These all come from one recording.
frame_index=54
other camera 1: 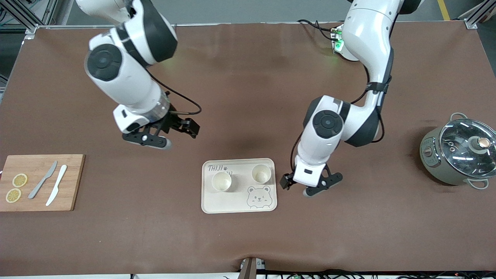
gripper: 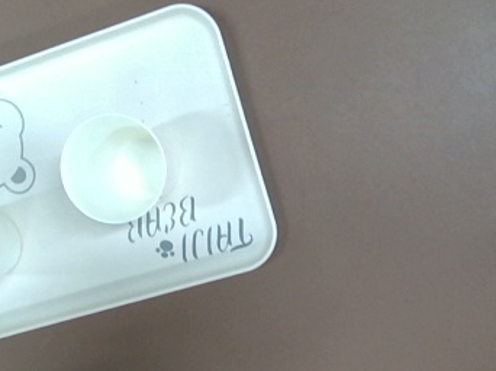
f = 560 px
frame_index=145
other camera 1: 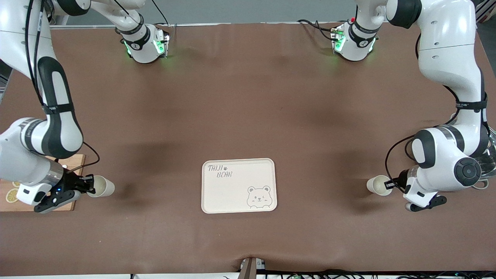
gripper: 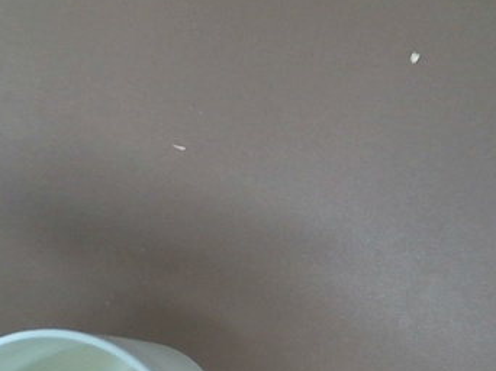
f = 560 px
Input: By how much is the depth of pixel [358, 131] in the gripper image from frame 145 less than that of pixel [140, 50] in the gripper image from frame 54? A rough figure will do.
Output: 188 millimeters
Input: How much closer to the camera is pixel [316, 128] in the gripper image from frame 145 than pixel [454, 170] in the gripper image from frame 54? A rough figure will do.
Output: 163 millimeters
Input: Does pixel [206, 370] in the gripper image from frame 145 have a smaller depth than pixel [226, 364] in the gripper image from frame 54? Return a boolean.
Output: true
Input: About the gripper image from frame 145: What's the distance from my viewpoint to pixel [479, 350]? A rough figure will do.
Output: 266 millimeters
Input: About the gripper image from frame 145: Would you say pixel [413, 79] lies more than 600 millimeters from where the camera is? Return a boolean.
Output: false
